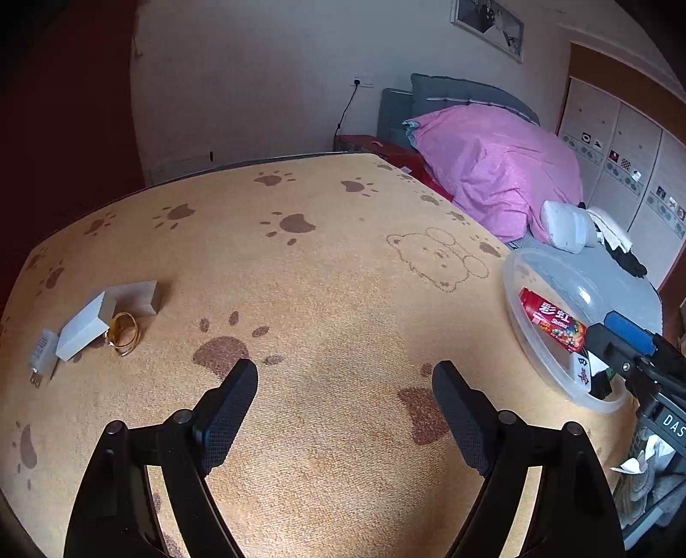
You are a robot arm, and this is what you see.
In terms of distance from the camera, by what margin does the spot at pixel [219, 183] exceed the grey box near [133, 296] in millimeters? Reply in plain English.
Estimated 181 millimeters.
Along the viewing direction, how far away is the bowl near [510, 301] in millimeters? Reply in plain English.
It's 203 millimeters away.
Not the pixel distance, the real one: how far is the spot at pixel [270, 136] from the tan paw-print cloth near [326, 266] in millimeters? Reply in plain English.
I get 1475 millimeters.
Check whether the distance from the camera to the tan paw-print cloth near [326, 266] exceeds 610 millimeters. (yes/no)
No.
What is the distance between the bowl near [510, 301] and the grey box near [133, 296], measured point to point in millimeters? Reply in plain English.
That's roughly 334 millimeters.
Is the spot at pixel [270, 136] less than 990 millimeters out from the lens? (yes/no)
No.
